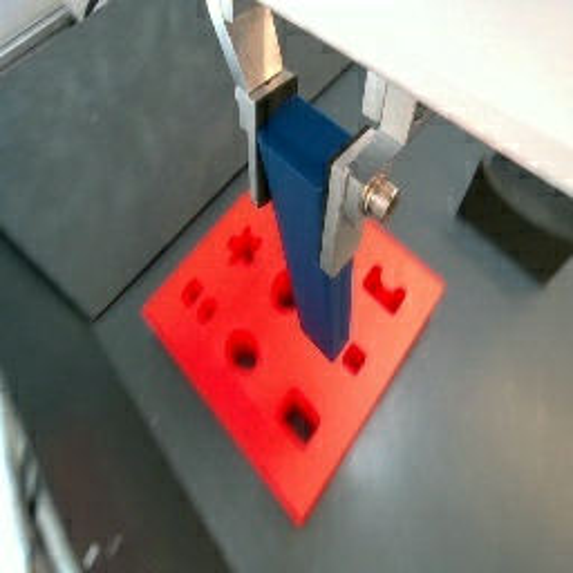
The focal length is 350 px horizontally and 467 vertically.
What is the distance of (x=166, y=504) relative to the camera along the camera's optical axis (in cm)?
31.5

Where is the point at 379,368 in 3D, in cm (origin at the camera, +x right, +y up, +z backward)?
(9.6, -5.7, -33.6)

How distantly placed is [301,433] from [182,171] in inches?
11.30

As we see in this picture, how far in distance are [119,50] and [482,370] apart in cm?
49.2

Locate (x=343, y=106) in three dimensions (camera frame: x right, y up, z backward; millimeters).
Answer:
(98, 210, -535)

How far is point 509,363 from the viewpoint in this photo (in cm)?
37.9

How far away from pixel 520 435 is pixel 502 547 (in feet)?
0.28

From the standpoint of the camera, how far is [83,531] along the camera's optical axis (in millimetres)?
229

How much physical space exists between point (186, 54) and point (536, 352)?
488mm

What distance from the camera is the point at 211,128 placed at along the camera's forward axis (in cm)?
46.7

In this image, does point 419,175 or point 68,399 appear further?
point 419,175

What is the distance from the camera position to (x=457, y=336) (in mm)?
393

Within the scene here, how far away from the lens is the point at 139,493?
0.30m

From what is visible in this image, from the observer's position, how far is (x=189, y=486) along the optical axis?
355mm

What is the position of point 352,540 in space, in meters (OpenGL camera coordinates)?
(0.069, -0.178, -0.328)

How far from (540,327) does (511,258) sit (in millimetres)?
70

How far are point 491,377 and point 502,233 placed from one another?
133 mm

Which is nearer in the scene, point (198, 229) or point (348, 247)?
point (348, 247)

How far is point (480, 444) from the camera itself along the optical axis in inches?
13.83

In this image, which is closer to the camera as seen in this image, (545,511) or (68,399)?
(68,399)

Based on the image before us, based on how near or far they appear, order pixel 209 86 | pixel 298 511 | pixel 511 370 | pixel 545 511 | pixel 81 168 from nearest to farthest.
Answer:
pixel 298 511, pixel 545 511, pixel 511 370, pixel 81 168, pixel 209 86

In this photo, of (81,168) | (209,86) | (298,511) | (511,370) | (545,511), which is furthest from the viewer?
(209,86)

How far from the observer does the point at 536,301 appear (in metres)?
0.40
